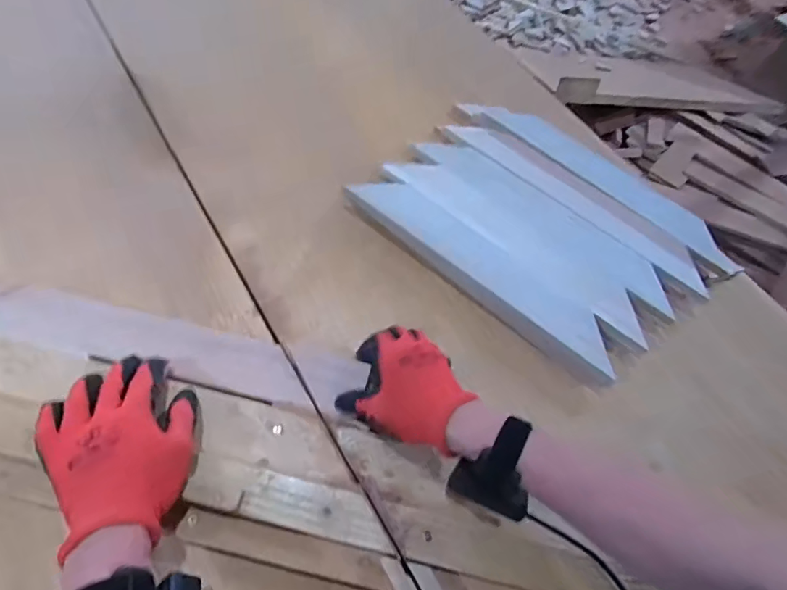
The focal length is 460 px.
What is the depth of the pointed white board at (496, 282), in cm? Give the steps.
Endpoints: (348, 185), (613, 374)
Actual size ~ 39.7 cm
Size in pixels = sqrt((613 - 348)**2 + (374 - 185)**2) = 325 px
Distance from the camera = focal length * actual size / size in pixels = 460 * 39.7 / 325 = 56.2 cm
